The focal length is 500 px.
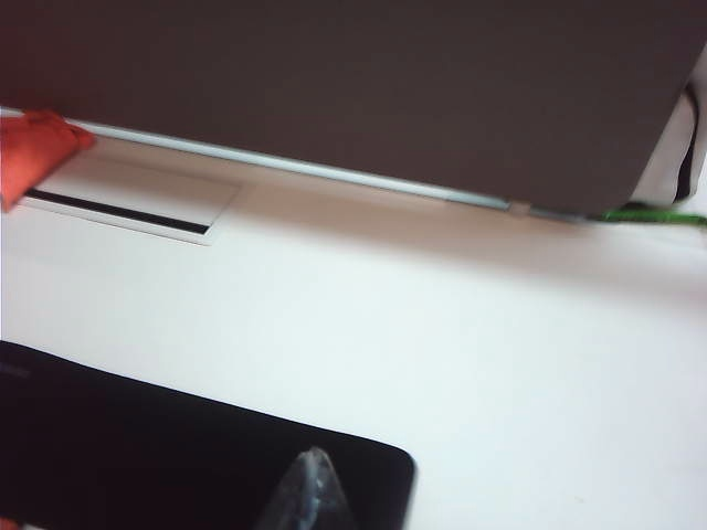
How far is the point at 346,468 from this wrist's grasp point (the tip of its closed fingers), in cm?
27.2

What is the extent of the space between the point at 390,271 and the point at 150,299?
8.88 inches

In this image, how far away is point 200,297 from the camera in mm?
463

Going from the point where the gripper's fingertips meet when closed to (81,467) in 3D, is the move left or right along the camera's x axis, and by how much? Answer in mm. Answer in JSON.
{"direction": "left", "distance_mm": 179}

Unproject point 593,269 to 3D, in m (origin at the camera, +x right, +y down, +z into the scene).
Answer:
(0.235, 0.006, 0.507)

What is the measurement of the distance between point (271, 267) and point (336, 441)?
195mm

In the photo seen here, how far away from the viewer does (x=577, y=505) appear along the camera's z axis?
337mm

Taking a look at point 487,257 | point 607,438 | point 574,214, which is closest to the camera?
point 607,438

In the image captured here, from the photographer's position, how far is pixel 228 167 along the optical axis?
24.54 inches

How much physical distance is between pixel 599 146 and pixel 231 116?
0.394 metres

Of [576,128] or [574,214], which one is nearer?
[576,128]

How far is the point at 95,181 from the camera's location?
59.0cm

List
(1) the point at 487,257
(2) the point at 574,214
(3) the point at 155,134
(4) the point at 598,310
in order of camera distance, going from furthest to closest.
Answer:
(3) the point at 155,134 → (2) the point at 574,214 → (1) the point at 487,257 → (4) the point at 598,310

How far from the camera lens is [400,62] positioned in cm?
48.3

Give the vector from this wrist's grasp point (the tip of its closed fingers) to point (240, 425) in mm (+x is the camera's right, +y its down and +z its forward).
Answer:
(-78, 81, 271)

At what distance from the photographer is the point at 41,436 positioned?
35.4cm

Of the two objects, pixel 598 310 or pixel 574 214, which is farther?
pixel 574 214

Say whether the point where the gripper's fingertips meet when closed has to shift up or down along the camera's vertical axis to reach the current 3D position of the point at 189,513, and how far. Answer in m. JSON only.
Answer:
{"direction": "down", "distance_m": 0.122}

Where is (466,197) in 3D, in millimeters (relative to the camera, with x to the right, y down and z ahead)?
(126, -78, 591)

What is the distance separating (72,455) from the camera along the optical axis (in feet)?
1.134

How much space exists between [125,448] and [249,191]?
32.0cm

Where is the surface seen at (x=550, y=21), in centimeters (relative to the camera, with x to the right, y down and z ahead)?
(16.0, -20.4, 42.4)

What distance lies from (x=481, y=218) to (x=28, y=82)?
1.905 ft

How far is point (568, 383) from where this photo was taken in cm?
40.8

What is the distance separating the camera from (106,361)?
0.408 metres

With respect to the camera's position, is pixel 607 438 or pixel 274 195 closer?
pixel 607 438

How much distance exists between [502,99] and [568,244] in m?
0.170
